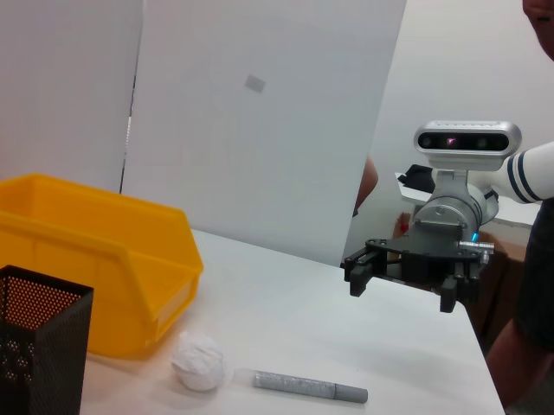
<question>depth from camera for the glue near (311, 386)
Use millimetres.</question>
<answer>Looks like 504 mm.</answer>
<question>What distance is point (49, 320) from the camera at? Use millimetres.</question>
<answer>About 336 mm.</answer>
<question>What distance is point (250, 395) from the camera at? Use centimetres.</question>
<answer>48.6 cm from the camera.</answer>
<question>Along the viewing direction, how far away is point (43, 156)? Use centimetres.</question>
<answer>It's roughly 67.7 cm from the lens.</answer>
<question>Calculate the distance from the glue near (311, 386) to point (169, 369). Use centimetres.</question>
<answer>It comes to 13.5 cm.</answer>
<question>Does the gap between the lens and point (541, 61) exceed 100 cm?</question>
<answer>yep</answer>
